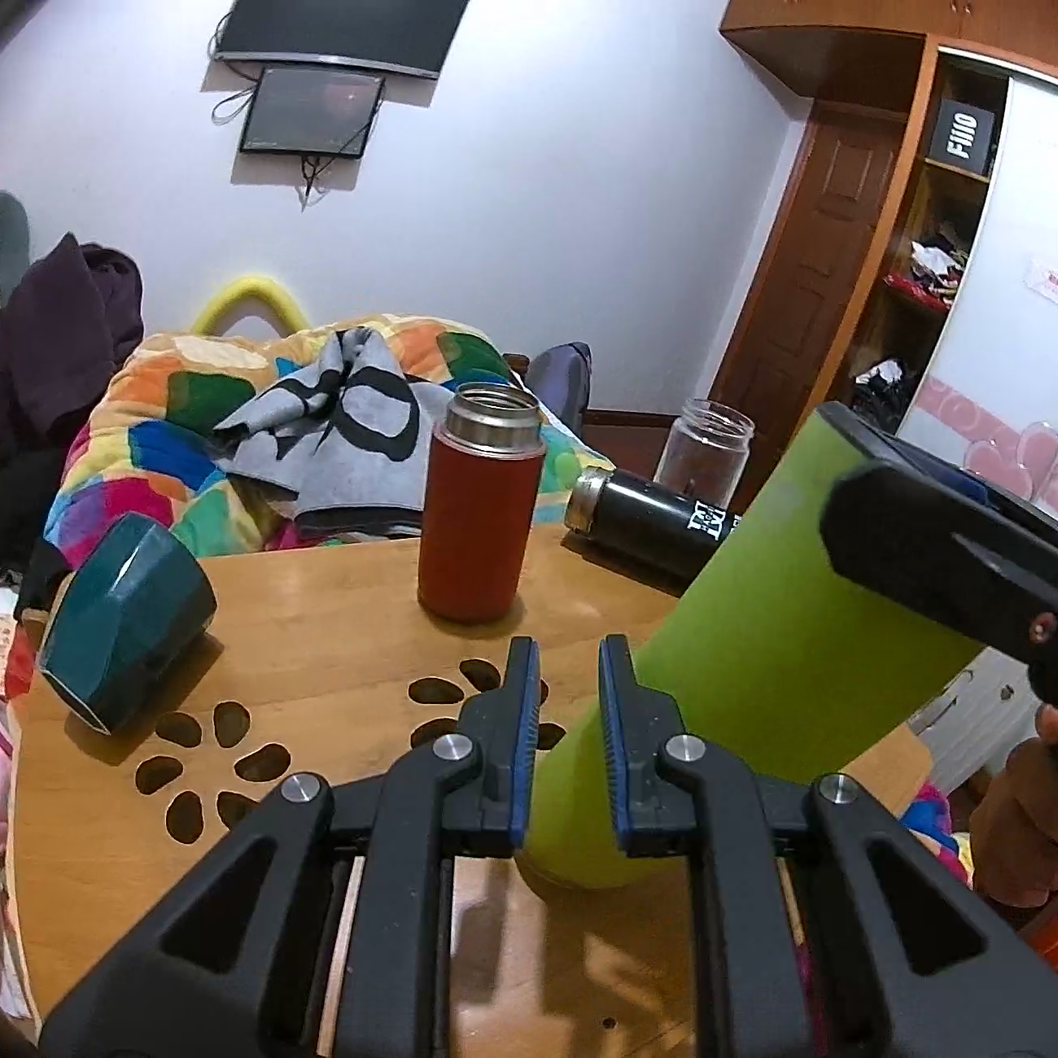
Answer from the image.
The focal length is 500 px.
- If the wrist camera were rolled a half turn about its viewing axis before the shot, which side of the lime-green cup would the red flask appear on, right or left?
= right
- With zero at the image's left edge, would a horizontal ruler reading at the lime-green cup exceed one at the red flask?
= yes
